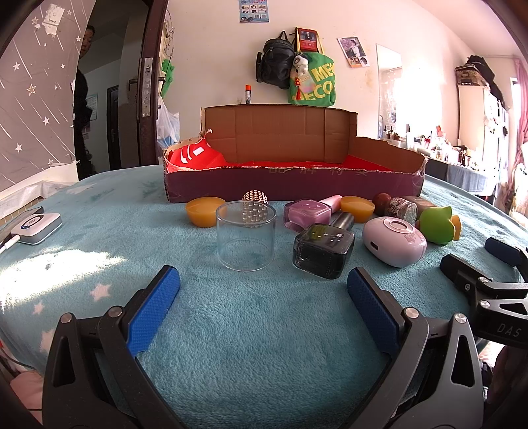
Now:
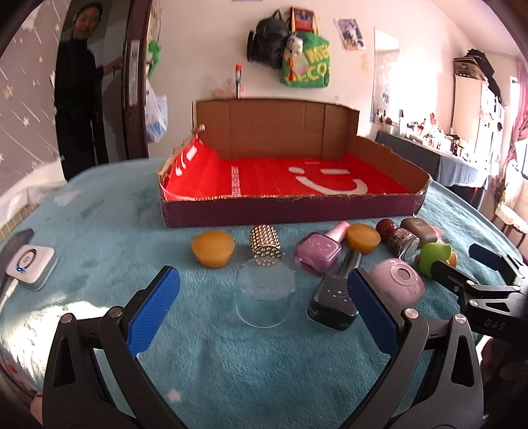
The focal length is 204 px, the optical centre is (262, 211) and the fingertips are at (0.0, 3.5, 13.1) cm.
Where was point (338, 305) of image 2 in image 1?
[323, 244]
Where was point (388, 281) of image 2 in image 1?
[382, 230]
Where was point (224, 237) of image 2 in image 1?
[217, 200]
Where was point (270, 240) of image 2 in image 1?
[258, 200]
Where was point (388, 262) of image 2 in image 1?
[381, 218]
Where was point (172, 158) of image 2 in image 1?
[178, 145]
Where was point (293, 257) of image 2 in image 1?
[284, 221]
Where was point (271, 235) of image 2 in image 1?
[261, 197]
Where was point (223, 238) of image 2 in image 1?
[215, 201]
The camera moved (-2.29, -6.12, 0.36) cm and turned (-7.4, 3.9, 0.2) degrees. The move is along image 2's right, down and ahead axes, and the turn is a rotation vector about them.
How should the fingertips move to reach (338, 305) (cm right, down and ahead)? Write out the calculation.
In image 1: (323, 244)
Lens distortion: too large to triangulate
Depth ≈ 12.4 cm
Right of the camera ≈ 5.3 cm
Down from the camera ≈ 6.5 cm
Offset = (right, down, depth) − fingertips = (5.3, 6.5, 12.4) − (0.0, 3.5, 13.1) = (5.3, 3.0, -0.7) cm
Is that point where the fingertips would close? no
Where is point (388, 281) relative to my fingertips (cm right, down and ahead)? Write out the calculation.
In image 1: (382, 230)
Lens distortion: too large to triangulate
Depth ≈ 13.7 cm
Right of the camera ≈ 10.4 cm
Down from the camera ≈ 5.7 cm
Offset = (right, down, depth) − fingertips = (10.4, 5.7, 13.7) − (0.0, 3.5, 13.1) = (10.4, 2.2, 0.6) cm
Is that point where the fingertips would close? no
